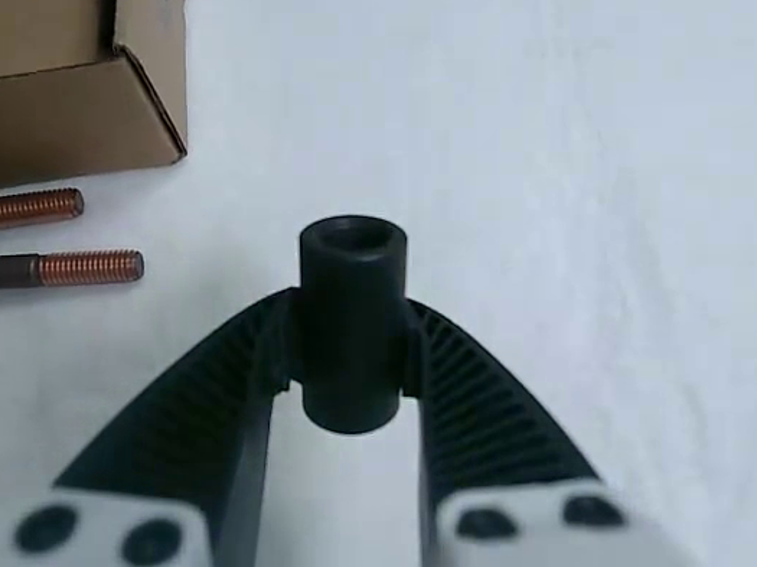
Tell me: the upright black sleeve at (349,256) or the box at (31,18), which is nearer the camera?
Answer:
upright black sleeve
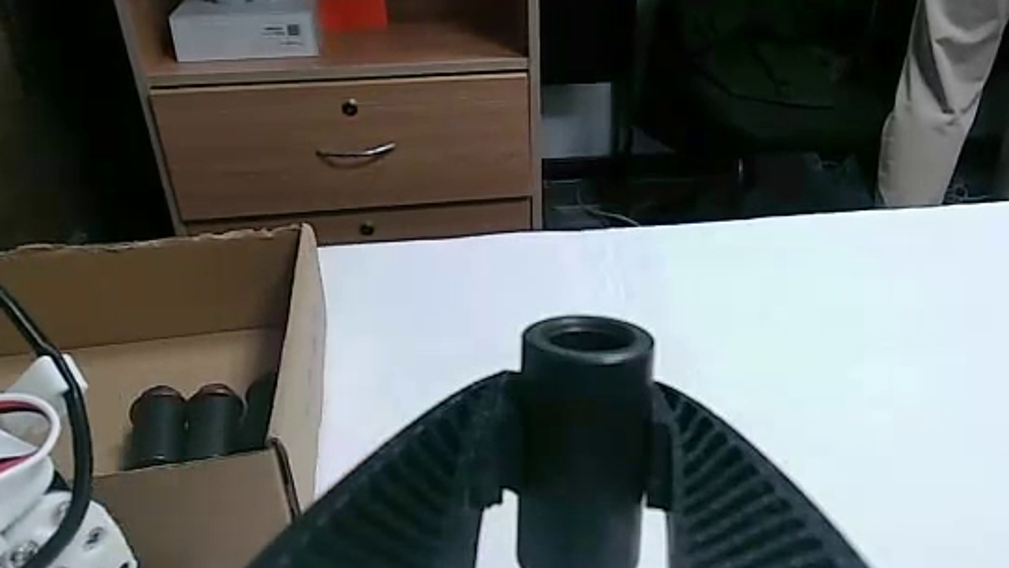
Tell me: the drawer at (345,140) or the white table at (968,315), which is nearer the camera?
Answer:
white table
